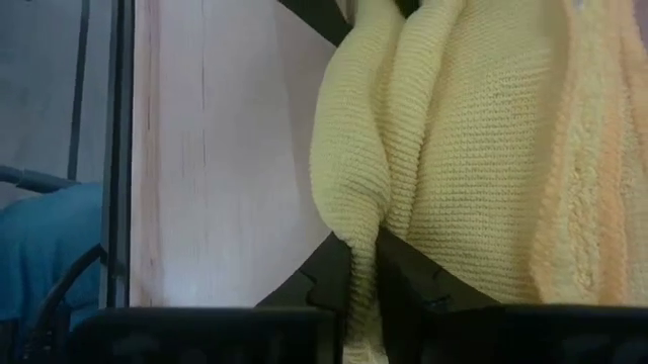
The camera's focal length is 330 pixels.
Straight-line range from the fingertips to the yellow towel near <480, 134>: 52 mm.
